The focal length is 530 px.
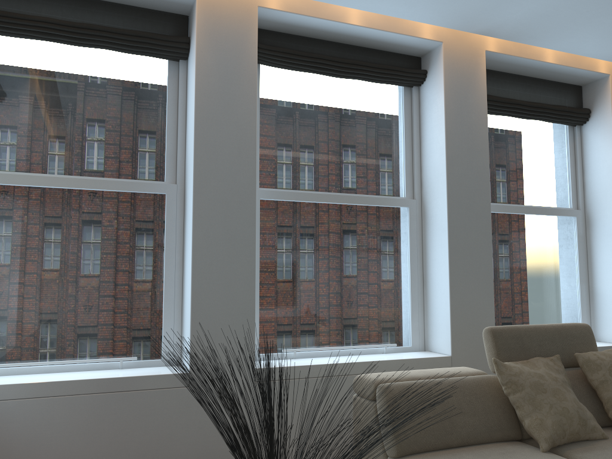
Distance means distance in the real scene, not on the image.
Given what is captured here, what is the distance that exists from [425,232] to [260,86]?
166cm

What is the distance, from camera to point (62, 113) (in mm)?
3322

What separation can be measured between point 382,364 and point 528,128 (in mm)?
2605

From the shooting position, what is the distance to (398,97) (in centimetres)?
425

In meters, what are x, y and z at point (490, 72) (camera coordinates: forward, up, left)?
(4.51, 1.33, -1.57)

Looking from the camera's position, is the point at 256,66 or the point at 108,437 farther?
the point at 256,66

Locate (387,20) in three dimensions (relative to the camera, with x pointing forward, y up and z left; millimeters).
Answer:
(3831, 1510, -590)

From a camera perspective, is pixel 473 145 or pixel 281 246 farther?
pixel 473 145

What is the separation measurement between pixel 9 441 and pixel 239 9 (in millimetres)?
2834

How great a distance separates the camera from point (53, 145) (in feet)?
10.8

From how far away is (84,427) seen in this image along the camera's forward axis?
287 centimetres

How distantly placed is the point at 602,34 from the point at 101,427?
425 centimetres

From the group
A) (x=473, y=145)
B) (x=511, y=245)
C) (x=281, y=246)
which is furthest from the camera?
(x=511, y=245)

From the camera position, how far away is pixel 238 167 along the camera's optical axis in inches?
131

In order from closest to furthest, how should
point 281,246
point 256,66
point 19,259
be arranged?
point 19,259 < point 256,66 < point 281,246

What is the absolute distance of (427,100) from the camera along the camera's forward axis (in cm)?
416

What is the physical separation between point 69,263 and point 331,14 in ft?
7.82

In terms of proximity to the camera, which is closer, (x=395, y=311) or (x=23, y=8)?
(x=23, y=8)

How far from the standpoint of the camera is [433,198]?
4.04 m

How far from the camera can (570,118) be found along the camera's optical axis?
4.74m

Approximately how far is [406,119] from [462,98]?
46 cm

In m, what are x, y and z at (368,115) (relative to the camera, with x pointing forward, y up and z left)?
(4.13, 0.89, -0.49)

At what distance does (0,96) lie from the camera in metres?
3.20
